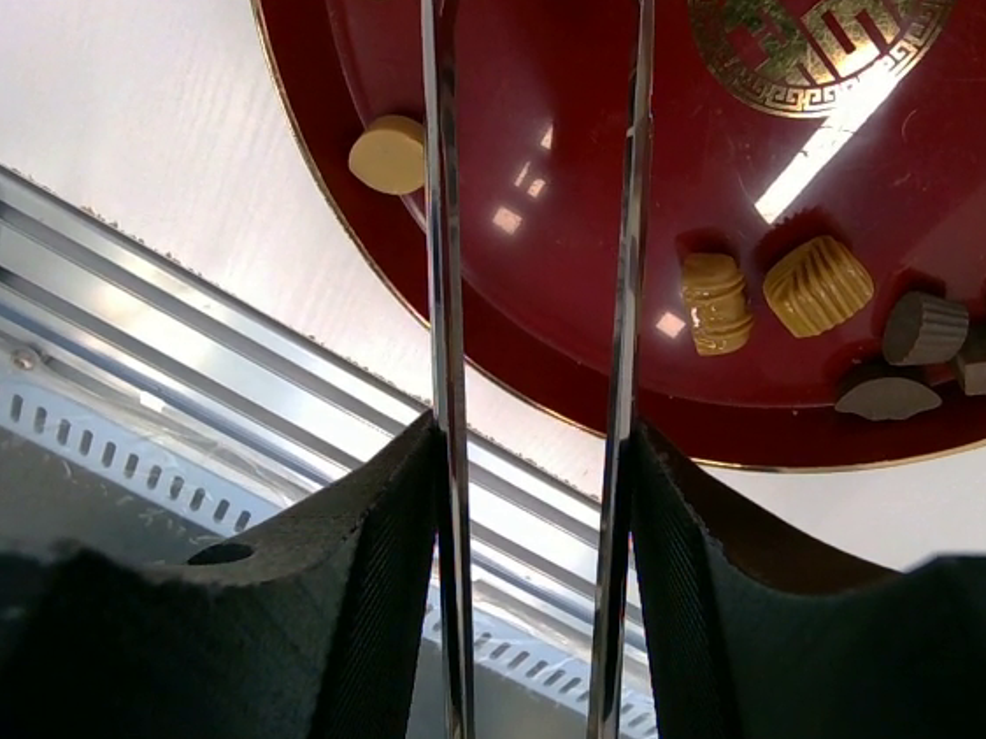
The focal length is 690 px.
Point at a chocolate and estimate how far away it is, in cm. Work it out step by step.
Position in the image: (927, 325)
Edge pixels: (919, 364), (933, 297)
Size in pixels = sqrt((933 - 919)**2 + (364 - 297)**2) = 68 px
Physical size ~ 2.2 cm
Depth = focal length * physical size / size in pixels = 690 * 2.2 / 68 = 22.3 cm
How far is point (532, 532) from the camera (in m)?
0.306
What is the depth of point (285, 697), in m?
0.060
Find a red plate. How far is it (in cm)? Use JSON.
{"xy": [885, 86], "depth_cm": 19.2}
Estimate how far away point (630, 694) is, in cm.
35.8
